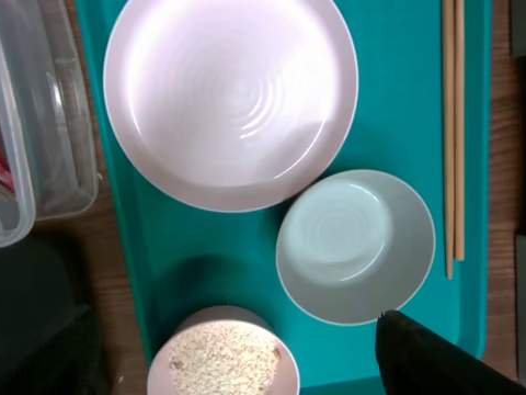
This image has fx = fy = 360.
How should I move — left/right, up/down — so the gripper aims at the rice in cm? Answer in a sentence.
In its own frame, the gripper should go toward the rice by 1.2 cm to the left and 19.2 cm down.

How far forward along the gripper's pointing direction does the rice sit relative to the gripper's fingertips in cm? Answer in a sentence.
Along the gripper's pointing direction, the rice lies ahead of the fingertips by 15.1 cm.

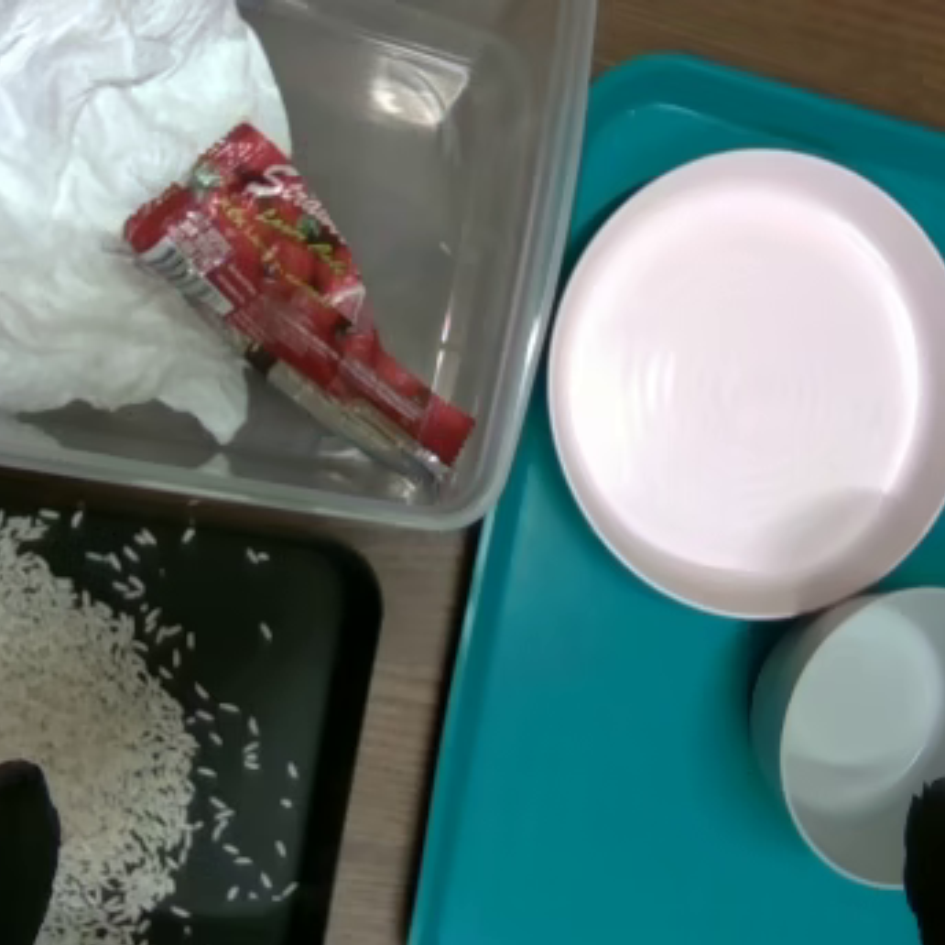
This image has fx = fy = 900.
How should I move — left/right, up/down — so the gripper aims at the white napkin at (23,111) in cm? Answer in a sentence.
In its own frame, the gripper should go toward the white napkin by 15.0 cm to the left and 5.9 cm up.

How far forward along the gripper's pointing direction does the white napkin sit relative to the gripper's fingertips in cm? Answer in a sentence.
Along the gripper's pointing direction, the white napkin lies ahead of the fingertips by 24.2 cm.

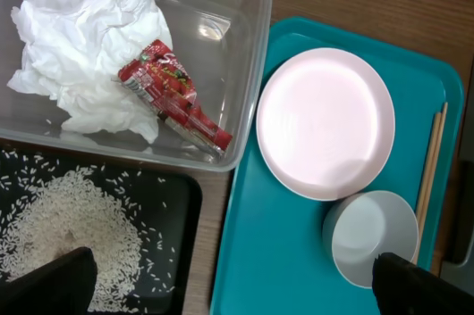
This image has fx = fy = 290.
How should I move — left/right, up/down — so the gripper aims at the red-and-white wrapper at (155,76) in cm? Answer in a sentence.
In its own frame, the gripper should go toward the red-and-white wrapper by 8.1 cm to the left and 2.1 cm up.

How far forward along the gripper's pointing direction does the red-and-white wrapper sit relative to the gripper's fingertips in cm? Answer in a sentence.
Along the gripper's pointing direction, the red-and-white wrapper lies ahead of the fingertips by 23.0 cm.

